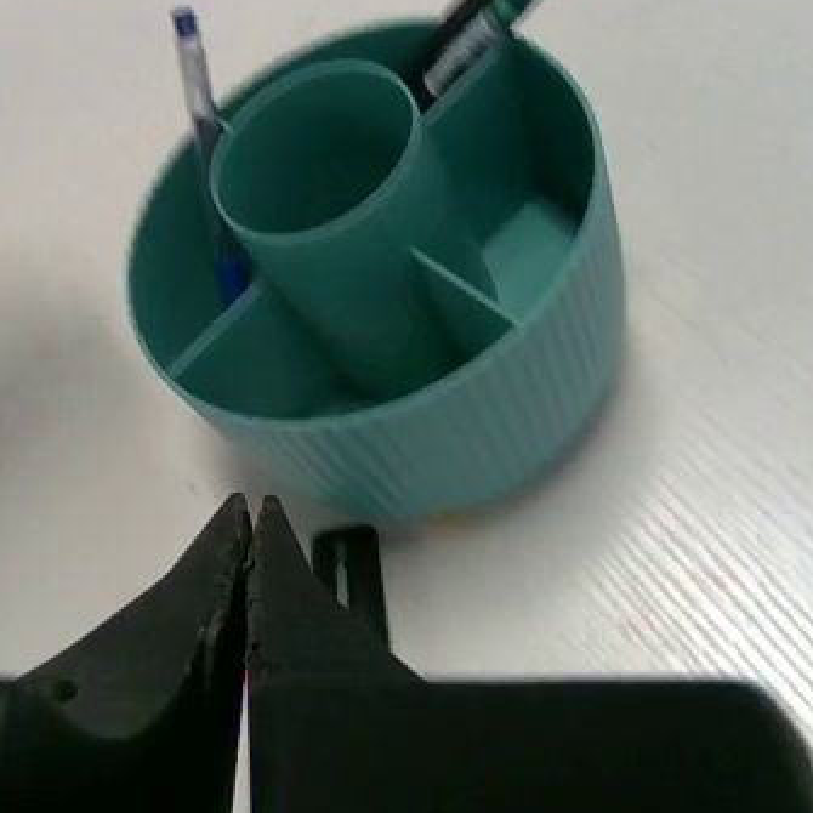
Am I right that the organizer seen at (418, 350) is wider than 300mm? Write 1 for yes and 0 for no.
0
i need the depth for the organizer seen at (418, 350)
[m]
Maybe 0.298m.
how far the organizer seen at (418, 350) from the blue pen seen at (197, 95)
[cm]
The distance is about 11.7cm.
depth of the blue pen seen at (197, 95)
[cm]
About 32.3cm from the camera.
